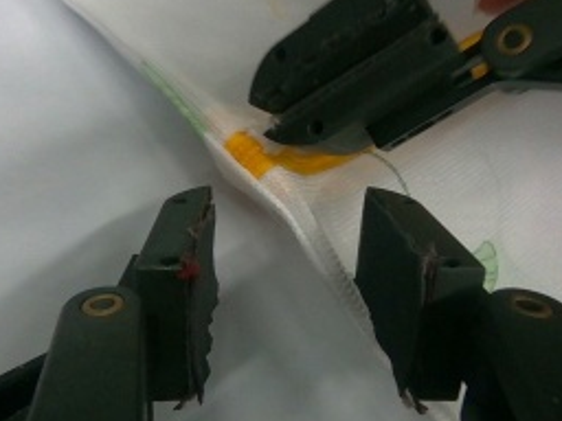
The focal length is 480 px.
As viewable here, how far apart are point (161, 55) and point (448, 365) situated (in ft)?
0.36

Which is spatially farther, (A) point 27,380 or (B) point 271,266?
(B) point 271,266

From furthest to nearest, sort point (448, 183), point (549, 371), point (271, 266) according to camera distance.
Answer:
1. point (448, 183)
2. point (271, 266)
3. point (549, 371)

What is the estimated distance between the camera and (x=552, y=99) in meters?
0.17

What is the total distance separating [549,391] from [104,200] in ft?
0.33

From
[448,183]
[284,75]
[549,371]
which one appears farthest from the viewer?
[448,183]

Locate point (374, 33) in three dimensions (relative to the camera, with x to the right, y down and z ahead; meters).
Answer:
(0.018, -0.035, 0.097)

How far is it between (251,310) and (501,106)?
110 millimetres

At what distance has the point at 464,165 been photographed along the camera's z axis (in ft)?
0.51

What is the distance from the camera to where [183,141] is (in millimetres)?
129

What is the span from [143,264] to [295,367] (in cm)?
6.4

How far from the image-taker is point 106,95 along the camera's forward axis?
0.414 feet

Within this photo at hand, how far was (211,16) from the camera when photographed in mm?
142

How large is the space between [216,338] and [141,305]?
0.05 m

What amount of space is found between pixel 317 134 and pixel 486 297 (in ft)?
0.16

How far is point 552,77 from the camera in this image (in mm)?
87

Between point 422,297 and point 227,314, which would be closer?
point 422,297

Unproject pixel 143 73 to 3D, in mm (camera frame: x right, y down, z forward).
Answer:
(-37, -37, 126)

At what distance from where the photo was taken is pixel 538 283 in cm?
15.0

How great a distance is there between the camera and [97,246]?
0.378 feet

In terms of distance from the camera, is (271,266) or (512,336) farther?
(271,266)

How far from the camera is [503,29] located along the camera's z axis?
0.09 m

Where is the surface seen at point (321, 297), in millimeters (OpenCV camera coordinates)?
(10, 23, 128)
